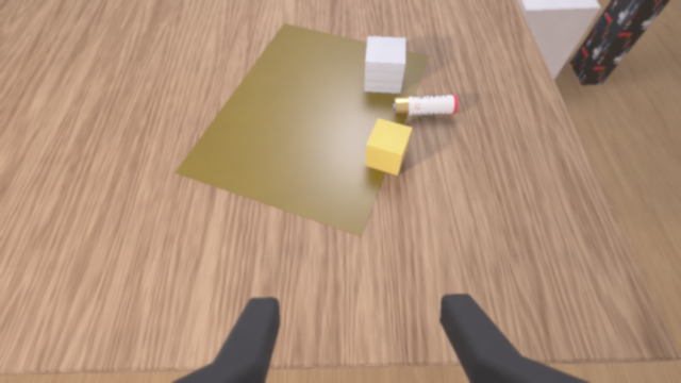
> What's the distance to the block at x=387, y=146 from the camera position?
34.3 cm.
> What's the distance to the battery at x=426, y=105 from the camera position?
39.3 cm.
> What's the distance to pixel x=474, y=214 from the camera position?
34.5 cm.
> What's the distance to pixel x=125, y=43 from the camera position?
49.2 cm.
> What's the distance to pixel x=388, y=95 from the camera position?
42.7 cm.
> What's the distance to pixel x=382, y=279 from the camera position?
31.5 cm.
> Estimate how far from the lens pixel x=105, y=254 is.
33.3 cm.
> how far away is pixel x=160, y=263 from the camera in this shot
32.8 cm.
